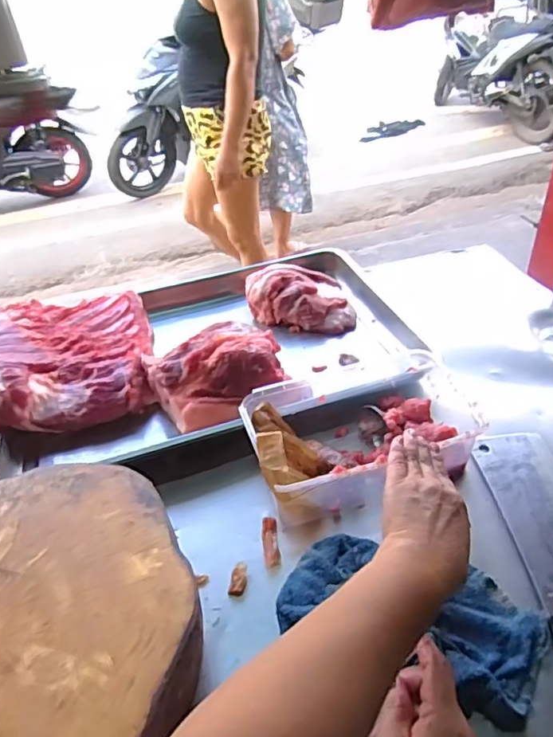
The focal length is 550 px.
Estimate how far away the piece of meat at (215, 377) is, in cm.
74.6
